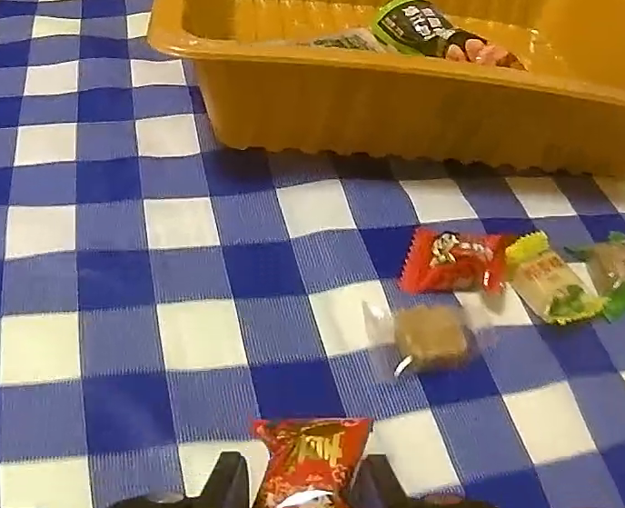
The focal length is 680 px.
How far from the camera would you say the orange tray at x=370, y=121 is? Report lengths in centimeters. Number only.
27.9

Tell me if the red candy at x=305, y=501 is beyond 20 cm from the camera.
No.

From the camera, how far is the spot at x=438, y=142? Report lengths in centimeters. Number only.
29.4

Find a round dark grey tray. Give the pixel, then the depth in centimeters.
No round dark grey tray visible.

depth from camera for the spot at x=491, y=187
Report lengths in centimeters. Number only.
30.2

